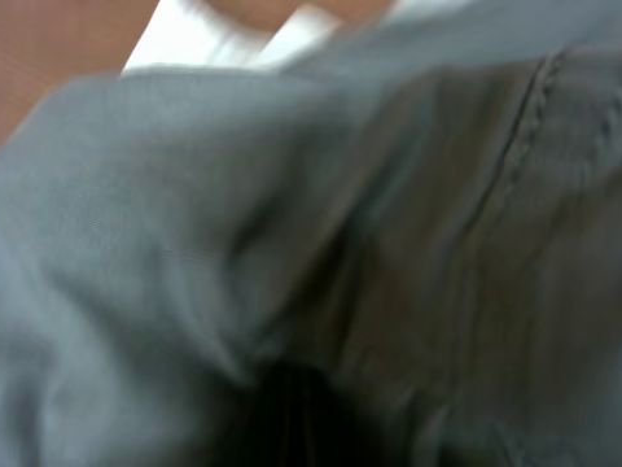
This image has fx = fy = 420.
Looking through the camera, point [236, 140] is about 0.161 m away.
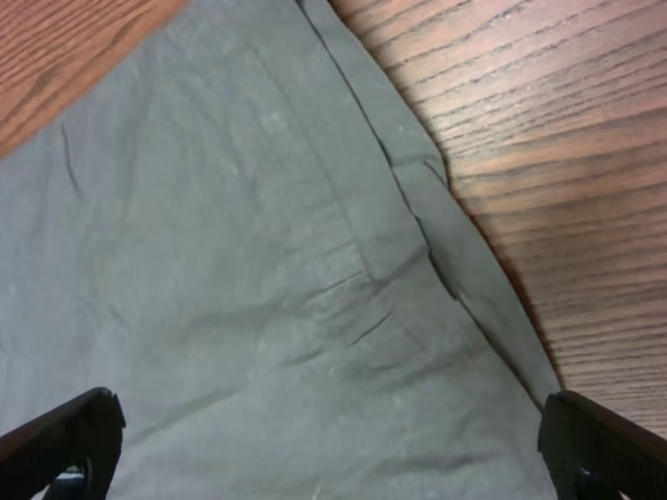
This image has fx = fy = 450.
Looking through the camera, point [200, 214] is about 0.259 m away.
